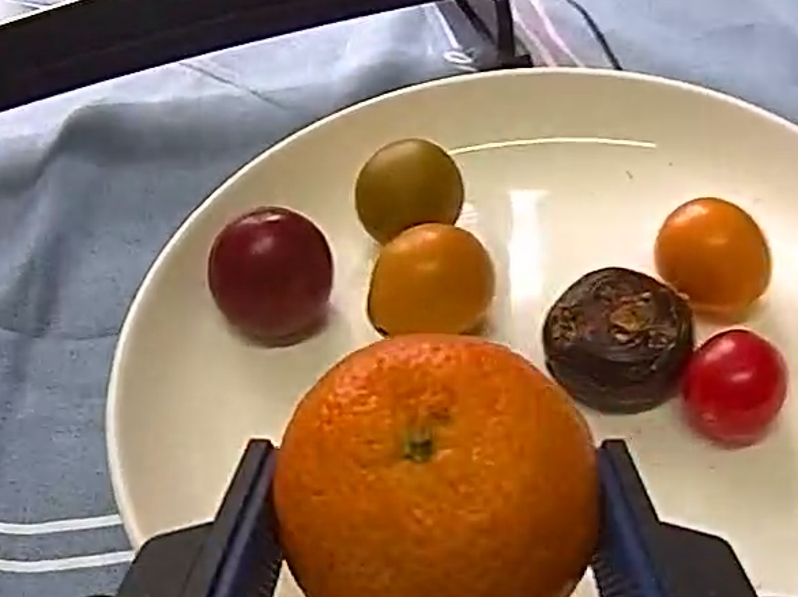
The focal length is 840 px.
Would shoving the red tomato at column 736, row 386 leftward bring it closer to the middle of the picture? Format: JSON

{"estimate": "yes"}

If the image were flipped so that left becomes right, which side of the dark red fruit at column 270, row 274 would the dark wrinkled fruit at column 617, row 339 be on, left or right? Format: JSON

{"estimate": "left"}

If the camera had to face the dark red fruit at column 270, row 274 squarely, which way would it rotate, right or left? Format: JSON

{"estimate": "left"}

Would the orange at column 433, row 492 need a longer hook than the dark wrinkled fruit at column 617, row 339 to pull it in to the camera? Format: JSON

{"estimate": "no"}

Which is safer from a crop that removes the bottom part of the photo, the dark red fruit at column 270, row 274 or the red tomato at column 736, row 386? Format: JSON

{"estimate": "the dark red fruit"}

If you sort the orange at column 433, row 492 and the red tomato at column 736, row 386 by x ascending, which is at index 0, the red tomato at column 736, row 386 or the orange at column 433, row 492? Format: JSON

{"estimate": "the orange"}

